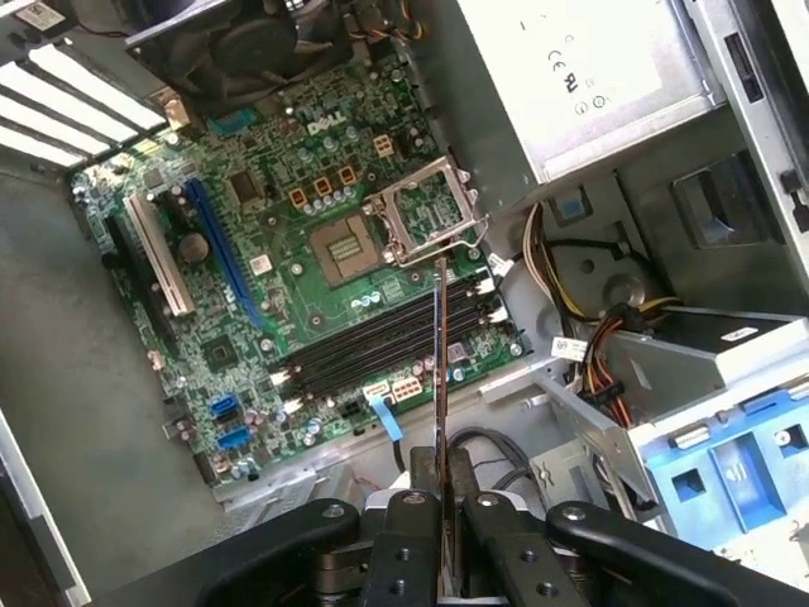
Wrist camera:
How far does the camera sit from the square CPU socket near (344, 247) in cm?

Around 34.5cm.

What depth does the camera see the motherboard near (271, 239) at in cm?

Around 34.6cm.

Do you know how wide the square CPU socket near (344, 247) is in cm?

Around 4.0cm.

